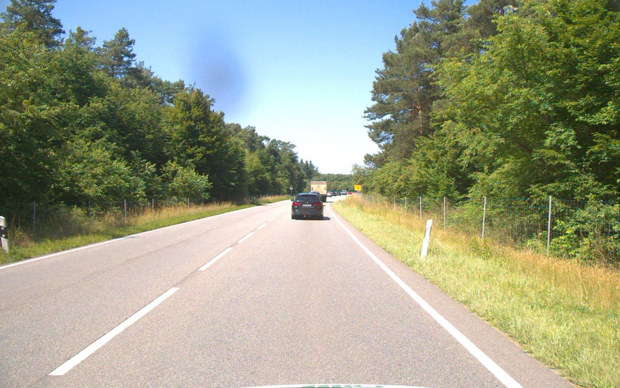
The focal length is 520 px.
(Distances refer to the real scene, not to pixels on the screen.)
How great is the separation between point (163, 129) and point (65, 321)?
4656 centimetres

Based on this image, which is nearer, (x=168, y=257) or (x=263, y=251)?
(x=168, y=257)

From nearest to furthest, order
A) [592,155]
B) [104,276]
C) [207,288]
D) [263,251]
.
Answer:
[207,288] < [104,276] < [263,251] < [592,155]

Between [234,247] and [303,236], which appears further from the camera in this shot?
[303,236]

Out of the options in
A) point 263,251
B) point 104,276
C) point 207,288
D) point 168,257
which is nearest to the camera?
point 207,288

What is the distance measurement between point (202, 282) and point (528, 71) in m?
13.8

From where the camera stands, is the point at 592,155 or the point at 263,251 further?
the point at 592,155

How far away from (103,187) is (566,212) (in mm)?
25639

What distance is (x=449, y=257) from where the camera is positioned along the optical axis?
1140 centimetres

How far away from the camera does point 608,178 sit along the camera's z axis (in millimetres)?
14879

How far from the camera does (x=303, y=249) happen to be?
14.3 meters

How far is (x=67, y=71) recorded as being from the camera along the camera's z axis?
3627 cm

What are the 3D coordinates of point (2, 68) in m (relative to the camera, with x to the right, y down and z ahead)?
(-10.52, -3.93, 17.55)

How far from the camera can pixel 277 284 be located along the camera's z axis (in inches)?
346

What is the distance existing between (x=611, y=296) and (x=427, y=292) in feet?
8.43

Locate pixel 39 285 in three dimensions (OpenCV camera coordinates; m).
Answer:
(-4.44, 1.46, 8.41)

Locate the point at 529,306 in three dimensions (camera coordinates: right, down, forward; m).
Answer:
(2.76, 1.41, 6.70)

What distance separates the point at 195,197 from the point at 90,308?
143 ft

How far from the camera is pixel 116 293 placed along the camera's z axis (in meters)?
7.82

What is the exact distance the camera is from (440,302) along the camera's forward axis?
742 centimetres

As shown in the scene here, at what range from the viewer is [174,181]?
47.4 meters

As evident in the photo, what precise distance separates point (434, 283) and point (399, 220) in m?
14.6

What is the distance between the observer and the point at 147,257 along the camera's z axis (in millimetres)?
12054
